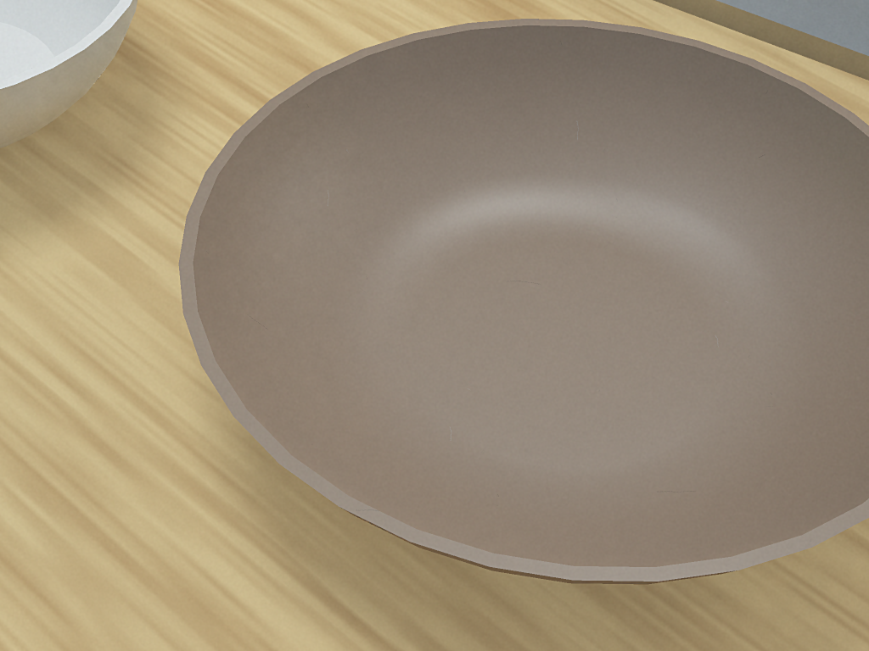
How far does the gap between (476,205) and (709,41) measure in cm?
10.9

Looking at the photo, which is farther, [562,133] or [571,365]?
[562,133]

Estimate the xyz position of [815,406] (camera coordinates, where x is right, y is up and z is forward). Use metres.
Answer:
(0.084, -0.018, 0.320)

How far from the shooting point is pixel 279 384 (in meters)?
0.308

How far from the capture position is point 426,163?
1.204ft

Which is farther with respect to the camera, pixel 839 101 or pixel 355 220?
pixel 839 101

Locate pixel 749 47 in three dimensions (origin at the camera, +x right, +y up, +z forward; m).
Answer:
(0.093, 0.082, 0.429)

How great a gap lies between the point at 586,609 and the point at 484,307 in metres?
0.083

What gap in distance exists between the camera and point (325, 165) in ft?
1.160

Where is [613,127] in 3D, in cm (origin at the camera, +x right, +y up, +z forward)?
(4.6, 5.1, 37.4)

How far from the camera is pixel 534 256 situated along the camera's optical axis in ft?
1.175

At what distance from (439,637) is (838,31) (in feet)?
0.759

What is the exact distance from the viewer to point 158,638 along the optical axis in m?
0.285

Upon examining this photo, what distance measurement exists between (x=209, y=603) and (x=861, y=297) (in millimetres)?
162

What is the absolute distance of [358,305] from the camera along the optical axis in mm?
342

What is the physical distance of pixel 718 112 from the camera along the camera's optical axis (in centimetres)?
36.7

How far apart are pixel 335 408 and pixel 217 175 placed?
2.36 inches

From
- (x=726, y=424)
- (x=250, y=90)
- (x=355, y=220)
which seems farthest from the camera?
(x=250, y=90)

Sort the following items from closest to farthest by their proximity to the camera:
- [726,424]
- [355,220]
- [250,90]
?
[726,424], [355,220], [250,90]

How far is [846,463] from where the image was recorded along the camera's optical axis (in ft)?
0.975

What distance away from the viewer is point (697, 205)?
36.5cm

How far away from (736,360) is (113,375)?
14.3 cm
